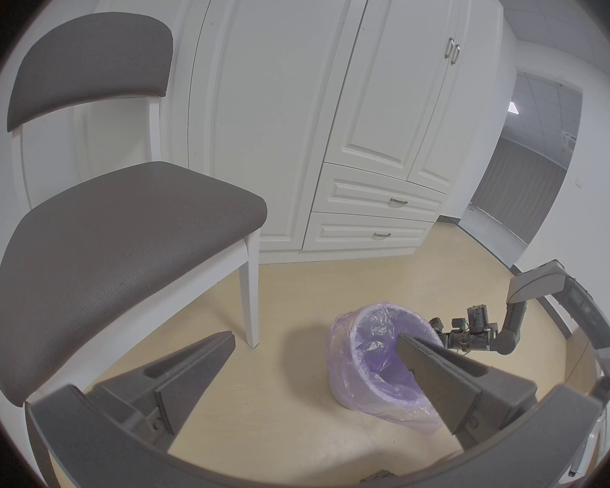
distance between the spot at (229, 389) and the spot at (344, 221) (m)	0.689
the spot at (439, 121) observed depth (m)	0.524
the spot at (249, 206) depth (from camera) (m)	0.219
